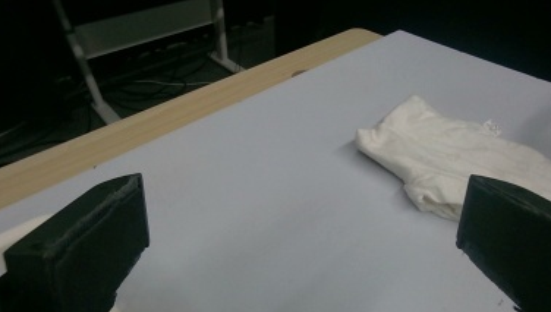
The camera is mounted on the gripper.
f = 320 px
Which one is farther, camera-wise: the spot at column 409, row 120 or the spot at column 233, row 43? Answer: the spot at column 233, row 43
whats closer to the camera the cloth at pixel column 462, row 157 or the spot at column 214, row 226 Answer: the spot at column 214, row 226
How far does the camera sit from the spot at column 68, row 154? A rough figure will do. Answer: 0.39 meters
